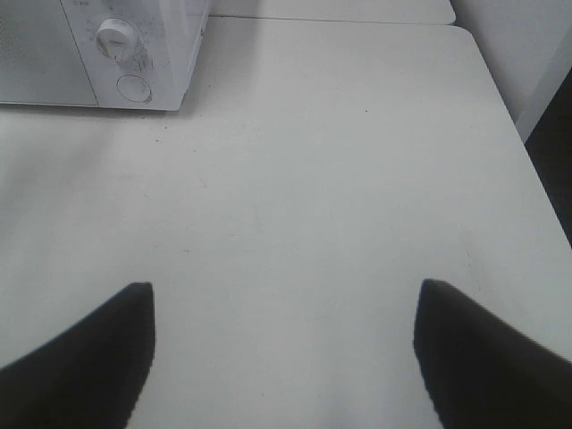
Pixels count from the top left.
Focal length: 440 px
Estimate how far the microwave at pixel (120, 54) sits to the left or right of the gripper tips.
Left: 155 mm.
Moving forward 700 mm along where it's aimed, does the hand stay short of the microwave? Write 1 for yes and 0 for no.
0
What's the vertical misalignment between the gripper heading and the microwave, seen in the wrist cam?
Up: 46 mm.
